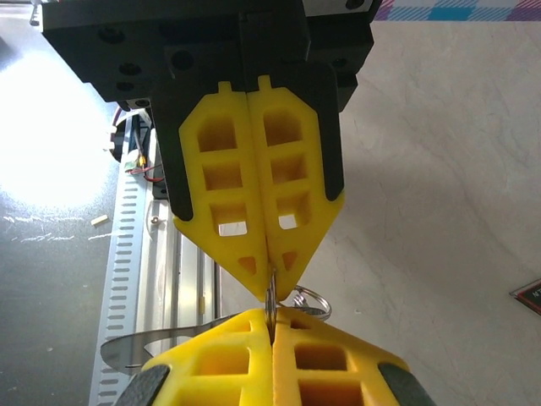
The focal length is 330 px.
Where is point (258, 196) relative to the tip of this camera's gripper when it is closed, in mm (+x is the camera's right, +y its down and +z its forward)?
(-4, -37, 2)

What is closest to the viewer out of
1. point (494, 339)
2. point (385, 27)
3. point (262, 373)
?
point (262, 373)

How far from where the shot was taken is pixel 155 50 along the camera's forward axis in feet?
0.318

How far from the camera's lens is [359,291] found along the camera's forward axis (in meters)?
0.410

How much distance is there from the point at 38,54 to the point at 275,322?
2.122ft

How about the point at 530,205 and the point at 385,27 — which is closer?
the point at 530,205

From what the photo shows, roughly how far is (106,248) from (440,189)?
461 millimetres

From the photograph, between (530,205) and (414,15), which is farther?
(414,15)

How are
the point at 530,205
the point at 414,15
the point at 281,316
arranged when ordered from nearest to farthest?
the point at 281,316
the point at 530,205
the point at 414,15

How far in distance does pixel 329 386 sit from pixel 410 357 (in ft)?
1.270

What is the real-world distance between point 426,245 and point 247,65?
0.422 m

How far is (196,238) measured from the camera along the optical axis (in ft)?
0.313

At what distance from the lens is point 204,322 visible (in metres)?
0.385

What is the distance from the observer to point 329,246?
1.416 ft

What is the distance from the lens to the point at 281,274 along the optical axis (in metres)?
0.100

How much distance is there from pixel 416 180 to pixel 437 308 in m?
0.179

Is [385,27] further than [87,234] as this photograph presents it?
Yes

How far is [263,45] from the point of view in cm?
9.1

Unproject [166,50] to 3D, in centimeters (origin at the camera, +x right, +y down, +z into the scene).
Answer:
(-2.9, -4.4, 9.5)

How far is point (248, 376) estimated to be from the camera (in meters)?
0.060

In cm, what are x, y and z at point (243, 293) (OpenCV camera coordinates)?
(-2.7, 10.7, 40.0)

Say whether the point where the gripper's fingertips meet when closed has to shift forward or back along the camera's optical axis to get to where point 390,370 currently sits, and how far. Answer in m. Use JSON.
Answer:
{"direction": "back", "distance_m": 0.032}

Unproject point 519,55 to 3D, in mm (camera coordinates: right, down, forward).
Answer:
(462, -272, 602)

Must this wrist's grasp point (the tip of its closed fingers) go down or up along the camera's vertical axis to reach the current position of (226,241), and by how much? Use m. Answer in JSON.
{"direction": "up", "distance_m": 0.024}

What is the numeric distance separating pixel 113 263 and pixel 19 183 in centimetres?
17.8

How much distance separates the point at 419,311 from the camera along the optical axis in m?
0.404

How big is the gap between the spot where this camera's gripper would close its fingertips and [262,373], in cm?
3.2
